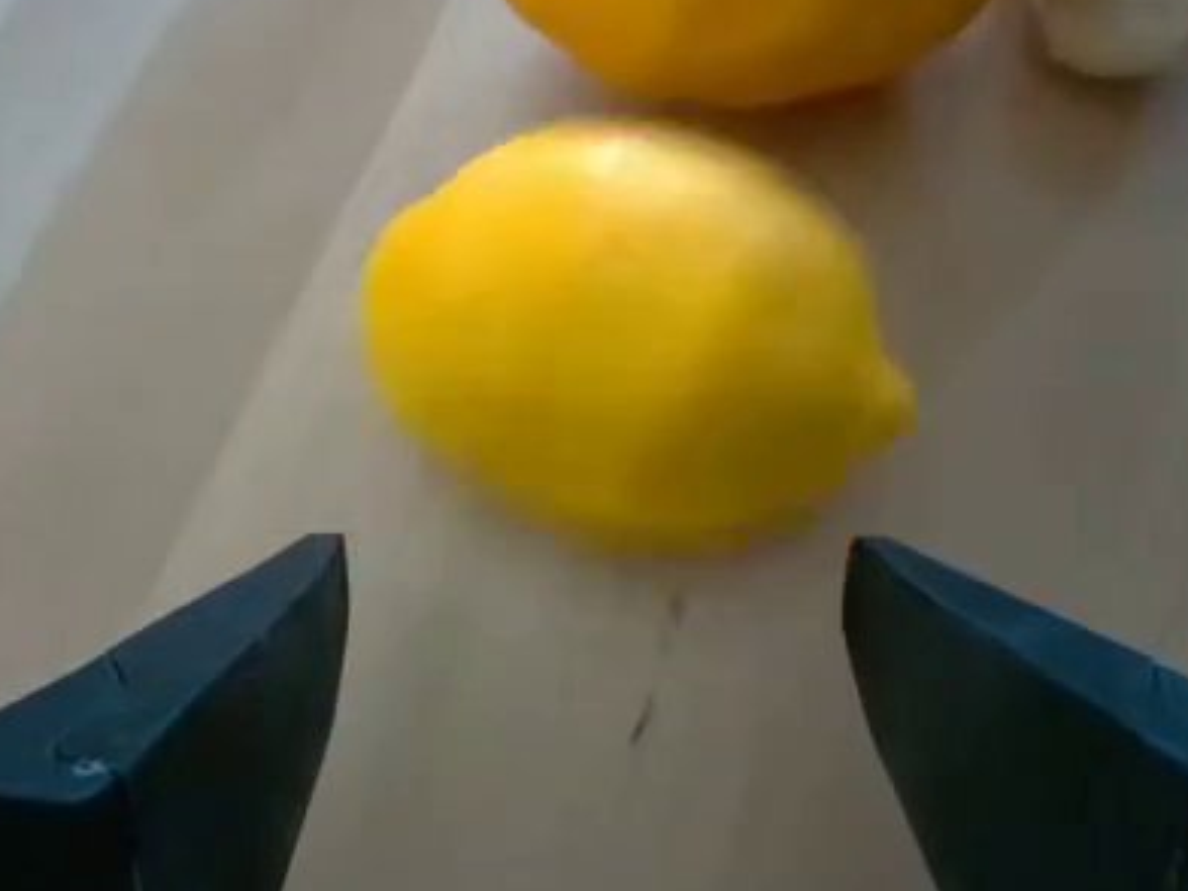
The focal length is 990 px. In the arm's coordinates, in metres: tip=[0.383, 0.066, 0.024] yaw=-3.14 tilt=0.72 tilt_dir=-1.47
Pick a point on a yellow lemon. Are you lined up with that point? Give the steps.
Yellow lemon: pixel (628, 325)
Going straight down, the gripper lands at: (608, 625)
Gap right in the image ≈ 0.003 m
Gap up in the image ≈ 0.028 m
Image right, in the arm's axes = (cos(yaw), sin(yaw)) = (cos(-3.14), sin(-3.14)) = (-1.000, -0.002)
Image up, in the arm's axes = (-sin(yaw), cos(yaw)) = (0.002, -1.000)
Move = gap right × image right + gap up × image up = 0.003 × (-1.000, -0.002) + 0.028 × (0.002, -1.000) = (-0.003, -0.028) m
Goal = tip + move = (0.383, 0.066) + (-0.003, -0.028) = (0.380, 0.038) m
Distance to move = √((-0.003)² + (-0.028)²) = 0.028 m
Lined up (within 0.02 m)? 0.028 ≥ 0.02, so no
